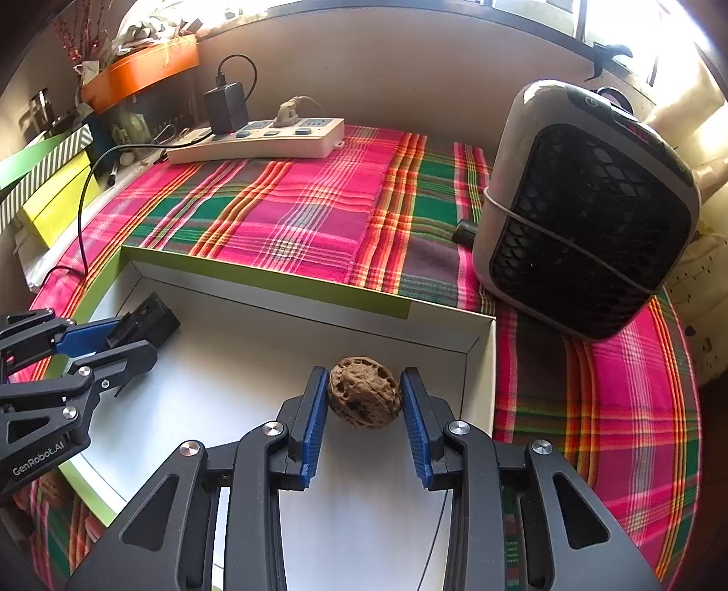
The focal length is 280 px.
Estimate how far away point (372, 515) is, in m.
0.095
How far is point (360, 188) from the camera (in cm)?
23.3
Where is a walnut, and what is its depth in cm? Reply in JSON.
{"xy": [364, 391], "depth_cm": 10.0}
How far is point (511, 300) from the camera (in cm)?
14.7
